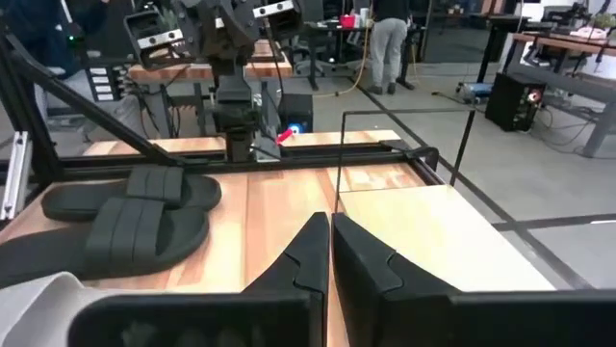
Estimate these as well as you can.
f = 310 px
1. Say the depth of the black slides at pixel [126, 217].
41.7 cm
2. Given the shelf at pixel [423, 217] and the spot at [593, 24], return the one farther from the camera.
the spot at [593, 24]
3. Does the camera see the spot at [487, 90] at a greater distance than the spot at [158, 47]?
yes
